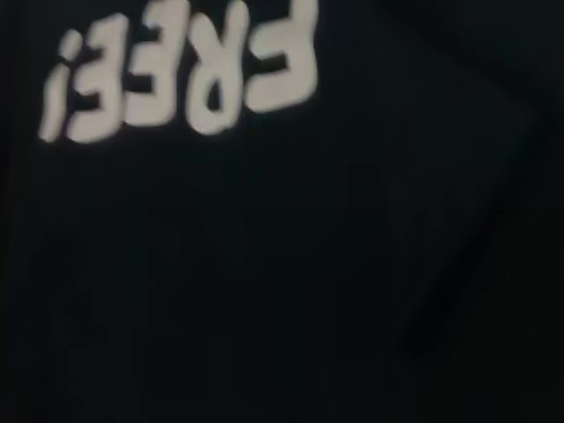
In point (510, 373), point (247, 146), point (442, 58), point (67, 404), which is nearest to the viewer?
point (510, 373)

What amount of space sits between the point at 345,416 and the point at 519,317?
0.230 ft

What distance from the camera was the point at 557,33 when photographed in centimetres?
29.8

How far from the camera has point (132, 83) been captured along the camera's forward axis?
1.491ft

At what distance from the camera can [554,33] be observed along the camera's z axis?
299 mm

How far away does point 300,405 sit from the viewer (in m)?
0.35

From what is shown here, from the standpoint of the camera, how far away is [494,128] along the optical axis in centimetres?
30.9

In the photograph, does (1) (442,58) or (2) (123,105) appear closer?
(1) (442,58)

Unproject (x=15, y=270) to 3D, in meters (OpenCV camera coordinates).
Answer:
(-0.115, 0.025, 0.496)

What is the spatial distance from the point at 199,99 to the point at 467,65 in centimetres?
13.1

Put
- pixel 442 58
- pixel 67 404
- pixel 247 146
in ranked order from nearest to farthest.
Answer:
pixel 442 58, pixel 247 146, pixel 67 404

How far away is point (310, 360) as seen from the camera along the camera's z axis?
0.35 metres

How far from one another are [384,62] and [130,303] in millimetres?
146

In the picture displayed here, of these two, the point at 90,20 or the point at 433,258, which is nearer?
the point at 433,258

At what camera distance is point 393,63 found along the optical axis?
34.5 cm

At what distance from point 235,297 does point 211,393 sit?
0.03 metres

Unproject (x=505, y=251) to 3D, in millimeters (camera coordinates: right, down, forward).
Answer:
(62, 11, 299)

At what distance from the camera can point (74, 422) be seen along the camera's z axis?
439 mm

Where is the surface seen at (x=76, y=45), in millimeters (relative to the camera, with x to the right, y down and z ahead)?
(-91, -74, 494)

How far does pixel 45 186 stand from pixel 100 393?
0.344 feet

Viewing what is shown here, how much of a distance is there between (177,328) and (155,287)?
22 mm

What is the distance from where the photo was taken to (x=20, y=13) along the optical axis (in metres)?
0.54

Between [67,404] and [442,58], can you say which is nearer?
[442,58]
